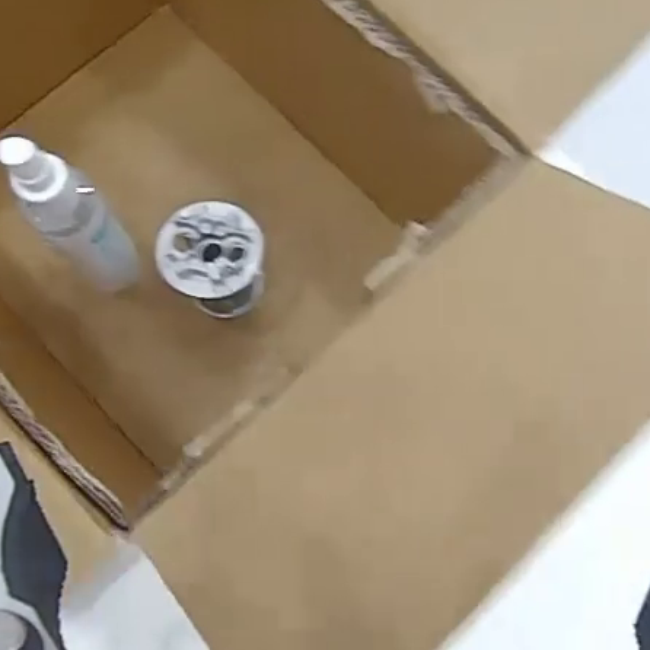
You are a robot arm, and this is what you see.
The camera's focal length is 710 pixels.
<question>How about the spray bottle, does it exceed 18 mm across? Answer yes or no.</question>
<answer>yes</answer>
